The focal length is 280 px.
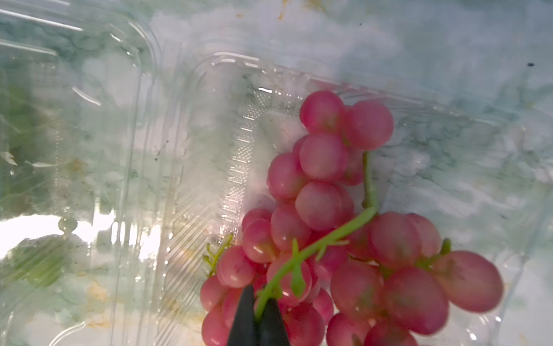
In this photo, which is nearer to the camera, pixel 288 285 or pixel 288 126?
pixel 288 285

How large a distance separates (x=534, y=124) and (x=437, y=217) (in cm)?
6.1

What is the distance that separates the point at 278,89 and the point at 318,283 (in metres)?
0.088

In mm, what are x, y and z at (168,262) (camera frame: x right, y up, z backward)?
(-69, -52, -176)

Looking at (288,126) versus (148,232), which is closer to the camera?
(288,126)

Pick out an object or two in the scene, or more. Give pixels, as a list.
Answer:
- open clear container [265,80]

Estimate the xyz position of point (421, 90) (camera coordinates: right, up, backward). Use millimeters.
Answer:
(71, 39, -144)

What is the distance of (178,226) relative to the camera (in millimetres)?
169

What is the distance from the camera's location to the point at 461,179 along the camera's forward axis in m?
0.155

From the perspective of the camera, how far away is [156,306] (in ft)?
0.606

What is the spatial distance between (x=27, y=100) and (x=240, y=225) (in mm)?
148

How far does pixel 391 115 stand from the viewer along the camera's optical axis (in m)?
0.112

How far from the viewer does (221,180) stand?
160 millimetres

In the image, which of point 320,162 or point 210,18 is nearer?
point 320,162

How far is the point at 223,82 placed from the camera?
0.476ft

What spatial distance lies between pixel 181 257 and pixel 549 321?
205mm

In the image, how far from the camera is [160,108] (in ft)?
0.492

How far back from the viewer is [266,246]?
12.9 cm
